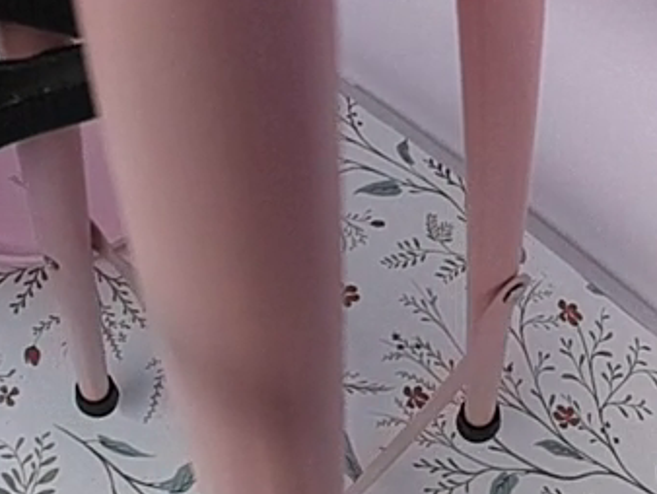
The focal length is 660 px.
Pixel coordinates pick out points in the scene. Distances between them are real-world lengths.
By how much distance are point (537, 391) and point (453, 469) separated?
0.075 m

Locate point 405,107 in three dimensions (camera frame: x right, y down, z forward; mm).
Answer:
(61, -110, 516)

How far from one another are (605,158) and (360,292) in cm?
19.6

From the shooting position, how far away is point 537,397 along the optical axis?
1.179ft

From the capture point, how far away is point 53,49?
0.090 m

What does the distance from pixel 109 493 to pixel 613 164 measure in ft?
1.215

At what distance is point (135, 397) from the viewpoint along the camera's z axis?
1.047 feet

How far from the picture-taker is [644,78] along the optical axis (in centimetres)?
37.8

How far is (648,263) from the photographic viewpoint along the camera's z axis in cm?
43.7

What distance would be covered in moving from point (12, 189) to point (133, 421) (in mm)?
172

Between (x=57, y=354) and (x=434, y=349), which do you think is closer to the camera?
(x=57, y=354)

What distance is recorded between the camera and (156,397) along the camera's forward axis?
32.2 cm

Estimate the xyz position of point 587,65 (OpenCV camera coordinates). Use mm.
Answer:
(172, -118, 404)

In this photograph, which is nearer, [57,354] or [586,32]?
[57,354]

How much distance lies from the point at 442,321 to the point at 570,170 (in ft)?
0.529

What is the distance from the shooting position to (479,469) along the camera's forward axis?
32.6 centimetres

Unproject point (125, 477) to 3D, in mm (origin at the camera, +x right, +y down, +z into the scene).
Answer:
(-95, 110, 292)

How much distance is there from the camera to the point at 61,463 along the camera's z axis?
0.289m

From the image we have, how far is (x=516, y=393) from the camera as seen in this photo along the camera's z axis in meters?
0.359

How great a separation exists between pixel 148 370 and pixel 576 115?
0.319m
